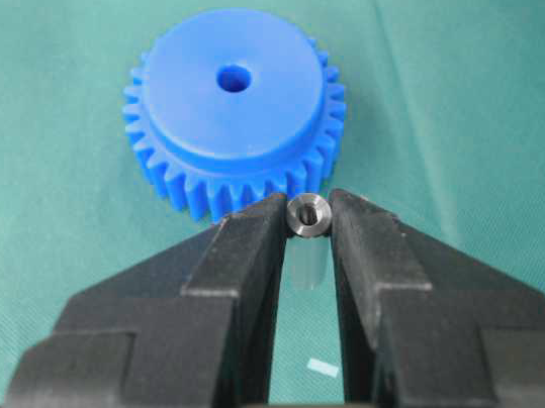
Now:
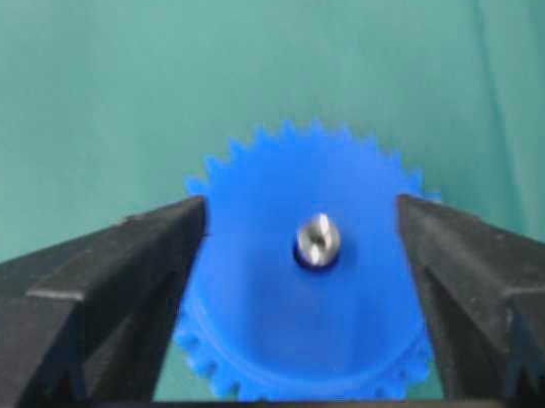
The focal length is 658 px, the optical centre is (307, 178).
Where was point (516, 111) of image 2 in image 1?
out of view
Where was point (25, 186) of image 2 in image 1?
[11, 36]
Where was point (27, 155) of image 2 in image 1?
[11, 15]
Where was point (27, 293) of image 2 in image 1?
on the gripper
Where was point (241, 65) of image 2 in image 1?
out of view
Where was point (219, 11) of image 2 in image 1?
out of view
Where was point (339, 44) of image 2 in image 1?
out of view
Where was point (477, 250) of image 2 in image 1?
on the gripper
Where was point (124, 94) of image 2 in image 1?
out of view
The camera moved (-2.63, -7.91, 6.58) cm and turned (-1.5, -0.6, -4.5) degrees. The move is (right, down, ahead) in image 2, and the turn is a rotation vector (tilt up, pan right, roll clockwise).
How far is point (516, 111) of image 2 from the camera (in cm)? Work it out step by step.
In image 1: out of view, so can't triangulate
Depth ≈ 22.5 cm
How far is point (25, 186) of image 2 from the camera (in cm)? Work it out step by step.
In image 1: (11, 36)
Lens distortion: small
Without the rotation = (11, 36) rotated by (1.5, 0.6, 4.5) degrees = (30, -4)
Disparity in y = -4 - 186 = -190 px
Pixels from centre = -4 - 178 = -182 px
Depth = (focal length · move down - pixels from centre · move ahead) / disparity = (658 · (-7.91) - (-182) · 6.58) / (-190) = (-5204.78 - (-1197.56)) / (-190) = -4007.22 / (-190) = 21.1 cm
